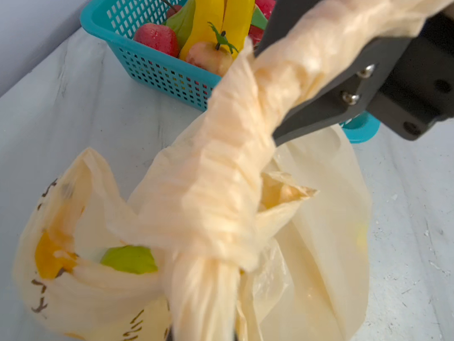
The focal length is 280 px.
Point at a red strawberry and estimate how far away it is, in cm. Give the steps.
Pixel: (157, 35)
Endpoints: (138, 28), (178, 44)
Size in the image = sqrt((178 - 138)^2 + (44 - 28)^2) = 43 px
Physical size: about 5.3 cm
Depth = focal length * physical size / size in the image = 280 * 5.3 / 43 = 34.5 cm
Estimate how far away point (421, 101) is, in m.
0.120
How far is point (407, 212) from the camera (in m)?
0.343
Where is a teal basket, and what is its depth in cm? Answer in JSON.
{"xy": [125, 6], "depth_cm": 39.1}
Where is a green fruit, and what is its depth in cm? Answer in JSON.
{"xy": [182, 20], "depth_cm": 40.4}
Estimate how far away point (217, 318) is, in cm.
6.3
